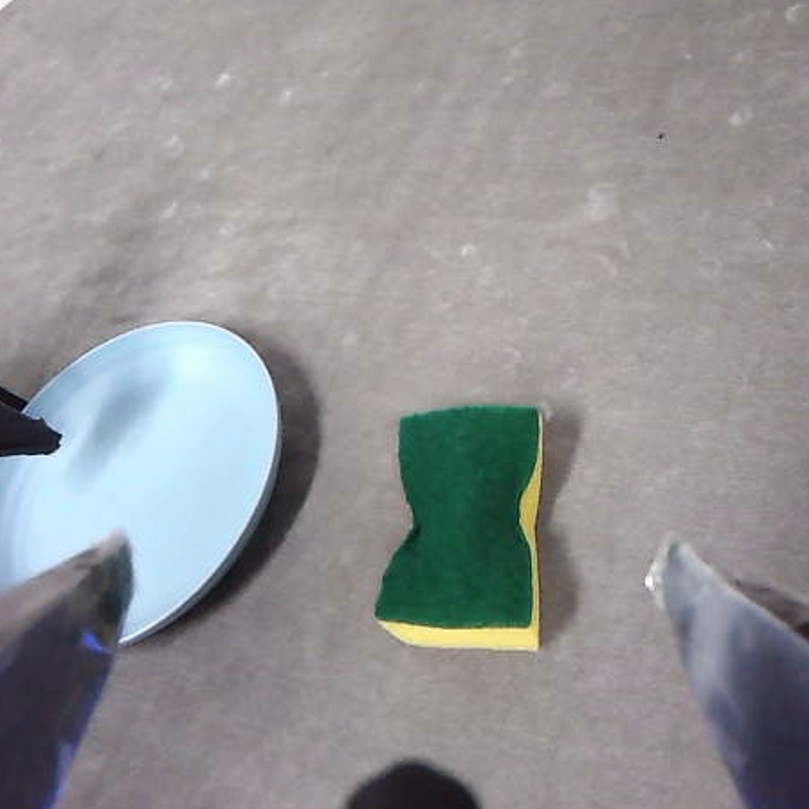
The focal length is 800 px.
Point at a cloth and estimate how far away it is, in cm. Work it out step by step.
Position in the image: (470, 521)
Endpoints: (457, 647), (462, 405)
Size in the image = √((462 − 457)² + (647 − 405)²) = 242 px
True size ≈ 10.6 cm
Distance from the camera = focal length × true size / size in the image = 800 × 10.6 / 242 = 35.0 cm
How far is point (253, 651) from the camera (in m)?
0.38
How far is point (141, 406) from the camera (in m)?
0.49
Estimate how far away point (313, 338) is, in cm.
47.1
